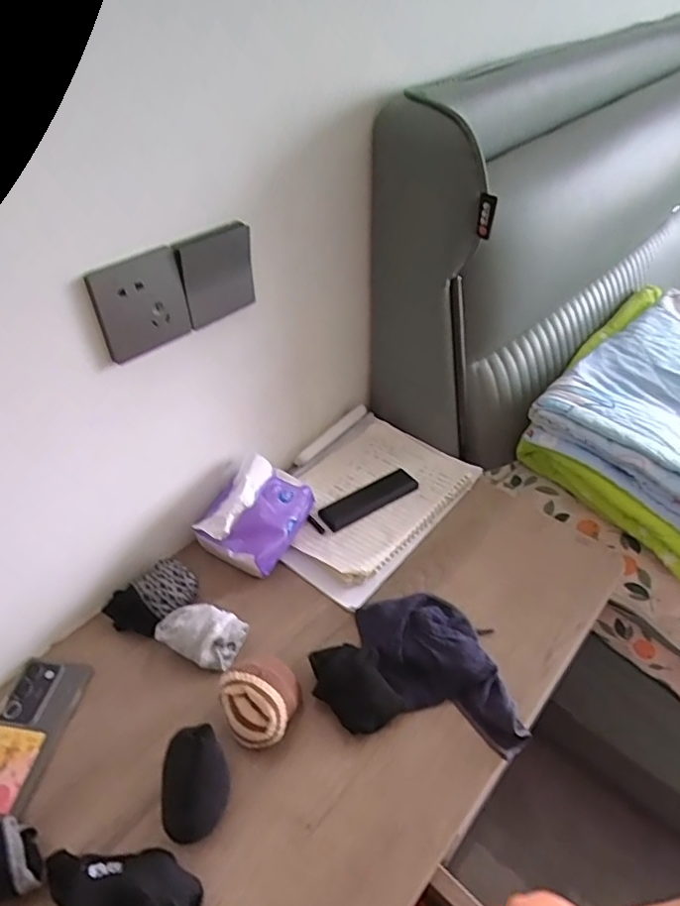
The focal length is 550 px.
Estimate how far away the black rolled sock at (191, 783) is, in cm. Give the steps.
Endpoints: (196, 725), (195, 844)
True size ≈ 10.5 cm
Size in the image = sqrt((196 - 195)^2 + (844 - 725)^2) = 119 px
Depth = focal length * true size / size in the image = 550 * 10.5 / 119 = 48.5 cm
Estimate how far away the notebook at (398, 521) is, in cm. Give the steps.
Endpoints: (301, 552), (424, 442)
True size ≈ 22.7 cm
Size in the image = sqrt((424 - 301)^2 + (552 - 442)^2) = 165 px
Depth = focal length * true size / size in the image = 550 * 22.7 / 165 = 75.7 cm
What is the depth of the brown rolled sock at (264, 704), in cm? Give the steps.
Endpoints: (259, 660), (259, 749)
True size ≈ 8.7 cm
Size in the image = 749 - 660 = 89 px
Depth = focal length * true size / size in the image = 550 * 8.7 / 89 = 53.8 cm
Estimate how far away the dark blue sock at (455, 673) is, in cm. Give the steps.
Endpoints: (401, 597), (510, 759)
True size ≈ 20.2 cm
Size in the image = sqrt((510 - 401)^2 + (759 - 597)^2) = 195 px
Depth = focal length * true size / size in the image = 550 * 20.2 / 195 = 57.0 cm
